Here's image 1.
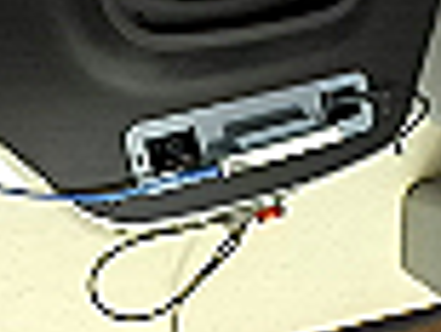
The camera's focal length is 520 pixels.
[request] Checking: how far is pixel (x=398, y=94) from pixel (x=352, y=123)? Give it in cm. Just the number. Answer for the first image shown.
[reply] 6
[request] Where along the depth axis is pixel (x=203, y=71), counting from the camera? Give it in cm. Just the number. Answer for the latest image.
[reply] 41
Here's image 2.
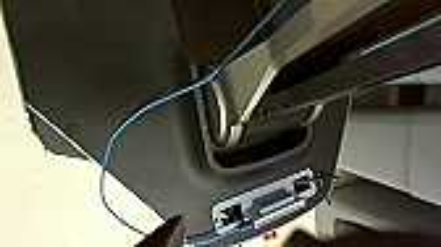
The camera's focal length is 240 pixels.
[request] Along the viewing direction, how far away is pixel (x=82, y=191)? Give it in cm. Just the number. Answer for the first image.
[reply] 39
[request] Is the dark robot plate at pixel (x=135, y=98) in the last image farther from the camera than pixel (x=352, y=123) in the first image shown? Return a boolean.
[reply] False
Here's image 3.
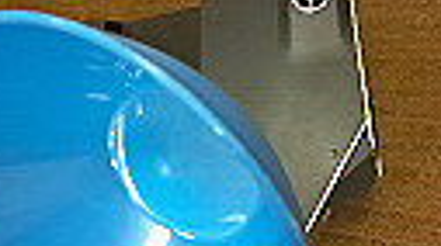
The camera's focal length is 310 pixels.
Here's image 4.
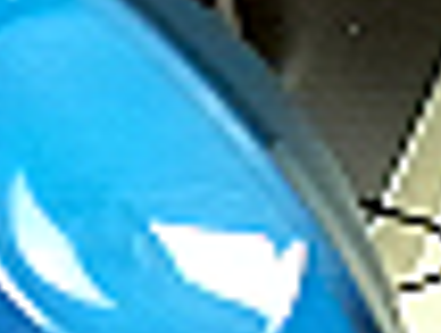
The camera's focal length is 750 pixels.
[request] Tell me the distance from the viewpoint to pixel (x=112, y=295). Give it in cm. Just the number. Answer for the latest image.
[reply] 20
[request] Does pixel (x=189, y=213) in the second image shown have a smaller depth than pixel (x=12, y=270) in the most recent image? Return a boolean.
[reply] False
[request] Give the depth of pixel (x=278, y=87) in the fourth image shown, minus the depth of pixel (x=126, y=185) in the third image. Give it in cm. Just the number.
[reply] -8
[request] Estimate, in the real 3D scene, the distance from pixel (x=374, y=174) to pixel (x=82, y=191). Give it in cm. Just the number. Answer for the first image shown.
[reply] 66
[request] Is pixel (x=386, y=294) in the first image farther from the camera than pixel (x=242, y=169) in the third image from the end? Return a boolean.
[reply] True
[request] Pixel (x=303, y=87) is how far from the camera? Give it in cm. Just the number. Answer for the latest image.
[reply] 43
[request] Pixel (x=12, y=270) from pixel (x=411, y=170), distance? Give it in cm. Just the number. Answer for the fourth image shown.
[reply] 28
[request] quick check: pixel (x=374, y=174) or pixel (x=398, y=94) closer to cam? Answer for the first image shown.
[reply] pixel (x=398, y=94)
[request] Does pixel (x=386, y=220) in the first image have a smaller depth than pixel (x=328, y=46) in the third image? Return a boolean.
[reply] False
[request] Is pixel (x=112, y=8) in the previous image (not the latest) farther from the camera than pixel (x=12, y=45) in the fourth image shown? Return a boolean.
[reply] True
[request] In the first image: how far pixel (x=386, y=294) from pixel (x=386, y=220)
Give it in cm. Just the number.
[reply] 17
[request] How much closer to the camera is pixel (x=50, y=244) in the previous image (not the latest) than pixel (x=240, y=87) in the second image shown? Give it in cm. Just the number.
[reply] 12
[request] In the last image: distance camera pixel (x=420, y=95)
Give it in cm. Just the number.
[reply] 40
